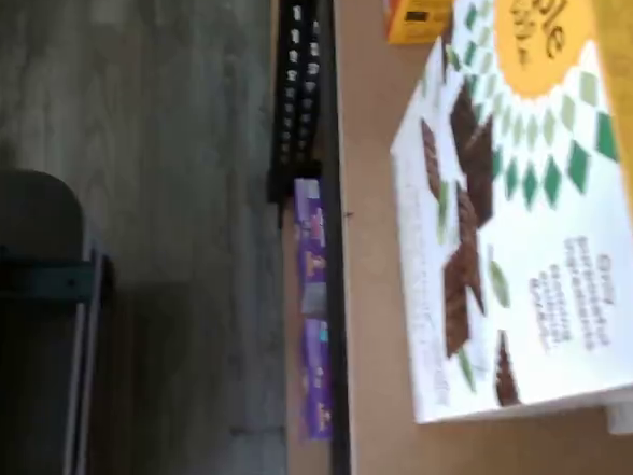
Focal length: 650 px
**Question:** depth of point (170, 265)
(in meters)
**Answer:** 1.067 m

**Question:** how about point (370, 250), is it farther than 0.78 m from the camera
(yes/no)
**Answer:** no

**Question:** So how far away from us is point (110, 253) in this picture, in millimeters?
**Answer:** 1066 mm

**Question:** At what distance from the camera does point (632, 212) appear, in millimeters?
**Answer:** 124 mm

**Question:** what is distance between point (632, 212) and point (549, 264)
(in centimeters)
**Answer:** 3.6 cm

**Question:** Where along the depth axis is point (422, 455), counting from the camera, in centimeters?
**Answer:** 29.8 cm

